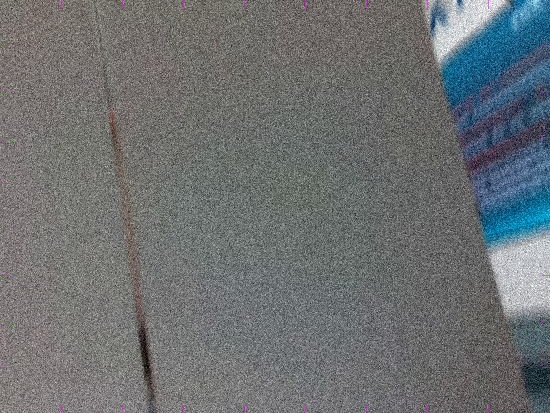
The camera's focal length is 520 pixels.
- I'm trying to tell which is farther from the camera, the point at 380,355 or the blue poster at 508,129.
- The more distant is the blue poster at 508,129.
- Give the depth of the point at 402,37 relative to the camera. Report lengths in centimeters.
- Around 63.9 centimeters.
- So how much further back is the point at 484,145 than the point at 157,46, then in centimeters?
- Around 623.9 centimeters, I think.
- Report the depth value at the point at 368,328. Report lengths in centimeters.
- Roughly 53.8 centimeters.
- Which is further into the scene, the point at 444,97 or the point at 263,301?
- The farther one is the point at 444,97.
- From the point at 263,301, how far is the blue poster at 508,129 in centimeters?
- 613.3 centimeters or so.
